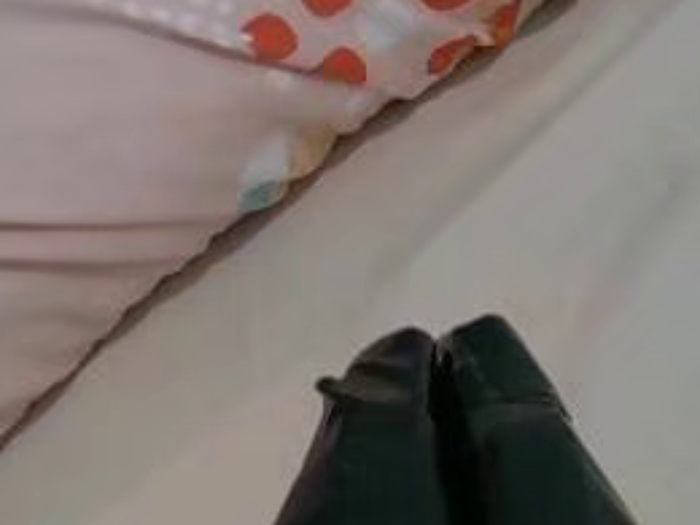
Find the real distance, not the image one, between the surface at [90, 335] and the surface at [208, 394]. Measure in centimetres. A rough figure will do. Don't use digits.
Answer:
five centimetres
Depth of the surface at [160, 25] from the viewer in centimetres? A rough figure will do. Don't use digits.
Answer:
forty-one centimetres
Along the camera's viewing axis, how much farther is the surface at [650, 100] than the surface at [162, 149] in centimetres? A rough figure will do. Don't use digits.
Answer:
seven centimetres
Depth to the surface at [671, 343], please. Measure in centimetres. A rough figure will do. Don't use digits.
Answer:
thirty-six centimetres
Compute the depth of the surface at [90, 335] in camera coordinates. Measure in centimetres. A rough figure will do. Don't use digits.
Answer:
forty-one centimetres
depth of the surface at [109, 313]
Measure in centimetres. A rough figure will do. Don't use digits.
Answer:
forty-one centimetres
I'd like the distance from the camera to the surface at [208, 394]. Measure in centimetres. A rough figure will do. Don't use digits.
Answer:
thirty-nine centimetres
